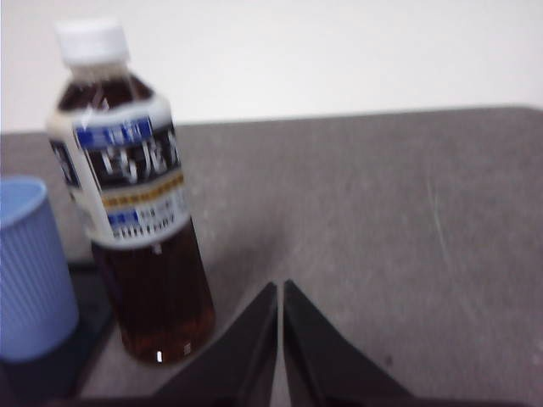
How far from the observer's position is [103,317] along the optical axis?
0.951ft

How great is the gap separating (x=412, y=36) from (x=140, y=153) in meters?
0.597

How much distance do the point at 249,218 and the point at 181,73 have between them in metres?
0.384

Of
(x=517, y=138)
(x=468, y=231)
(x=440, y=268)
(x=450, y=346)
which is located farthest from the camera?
(x=517, y=138)

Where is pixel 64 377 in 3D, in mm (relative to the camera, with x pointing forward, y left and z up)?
(245, 136, -112)

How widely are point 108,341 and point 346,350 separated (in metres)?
0.249

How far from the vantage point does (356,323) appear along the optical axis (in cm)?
27.7

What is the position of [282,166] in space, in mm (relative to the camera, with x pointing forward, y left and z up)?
(520, -5, 49)

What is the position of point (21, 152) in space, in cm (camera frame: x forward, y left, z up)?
(62.0, 41.4, 8.1)

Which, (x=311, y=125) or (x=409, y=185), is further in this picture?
(x=311, y=125)

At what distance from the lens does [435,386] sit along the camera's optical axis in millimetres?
231

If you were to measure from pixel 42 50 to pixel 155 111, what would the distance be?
623 millimetres

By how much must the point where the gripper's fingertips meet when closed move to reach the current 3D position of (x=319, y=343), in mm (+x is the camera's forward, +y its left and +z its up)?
(-40, -8, -1)

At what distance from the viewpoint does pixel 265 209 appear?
42.5cm

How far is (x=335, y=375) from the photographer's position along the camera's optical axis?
0.236 feet

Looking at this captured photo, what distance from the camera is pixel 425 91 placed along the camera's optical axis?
2.250 ft

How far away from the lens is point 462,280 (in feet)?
1.019

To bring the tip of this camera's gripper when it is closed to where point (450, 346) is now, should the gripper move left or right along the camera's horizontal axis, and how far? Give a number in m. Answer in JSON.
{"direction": "right", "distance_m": 0.113}

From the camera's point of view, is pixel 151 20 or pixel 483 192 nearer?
pixel 483 192

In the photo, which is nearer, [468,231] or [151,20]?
[468,231]

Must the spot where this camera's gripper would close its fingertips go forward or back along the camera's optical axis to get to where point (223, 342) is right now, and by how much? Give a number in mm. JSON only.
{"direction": "back", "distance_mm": 39}

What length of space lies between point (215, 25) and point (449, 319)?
0.564m

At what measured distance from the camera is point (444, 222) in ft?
1.260

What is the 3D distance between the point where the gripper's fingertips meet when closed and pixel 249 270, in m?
0.216

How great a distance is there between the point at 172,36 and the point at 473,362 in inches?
24.62

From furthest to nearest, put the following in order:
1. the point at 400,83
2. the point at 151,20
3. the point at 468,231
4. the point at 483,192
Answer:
1. the point at 400,83
2. the point at 151,20
3. the point at 483,192
4. the point at 468,231

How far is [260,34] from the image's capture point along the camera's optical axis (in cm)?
63.8
